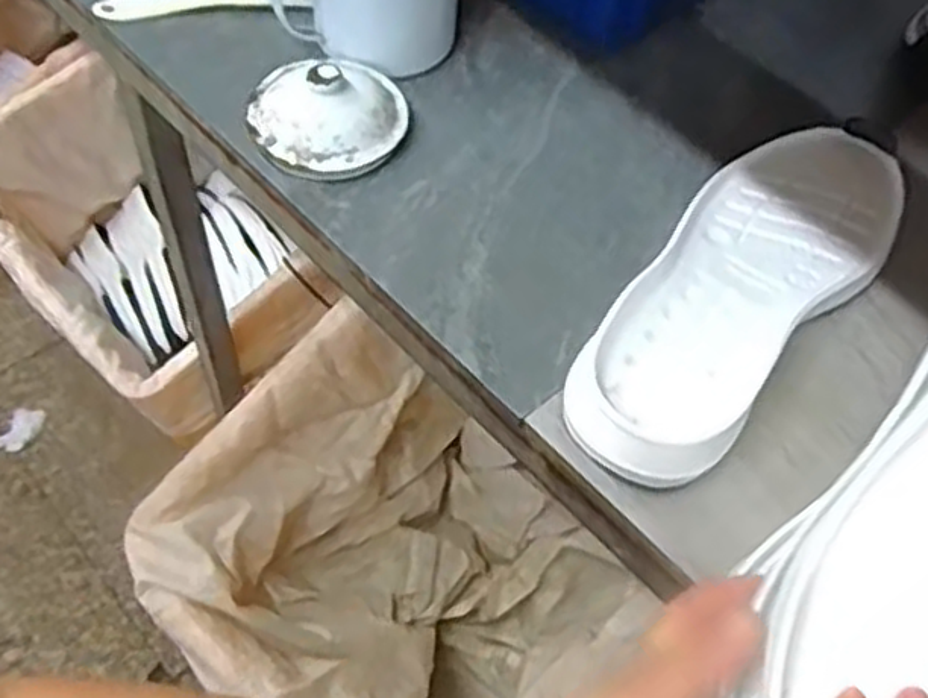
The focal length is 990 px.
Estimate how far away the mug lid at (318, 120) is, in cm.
62.7
